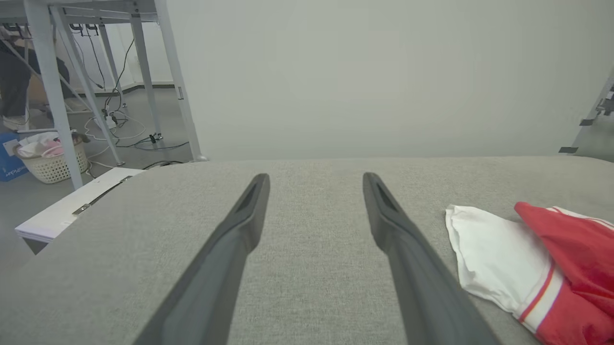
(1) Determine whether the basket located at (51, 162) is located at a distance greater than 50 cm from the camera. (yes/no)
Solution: Yes.
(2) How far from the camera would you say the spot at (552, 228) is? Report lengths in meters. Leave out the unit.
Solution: 0.240
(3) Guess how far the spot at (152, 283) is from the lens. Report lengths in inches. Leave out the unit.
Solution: 9.0
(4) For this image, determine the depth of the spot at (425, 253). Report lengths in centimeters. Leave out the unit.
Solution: 6.6
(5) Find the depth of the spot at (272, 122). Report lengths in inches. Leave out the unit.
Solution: 26.6
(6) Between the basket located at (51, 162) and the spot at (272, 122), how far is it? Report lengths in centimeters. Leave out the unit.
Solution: 110.6
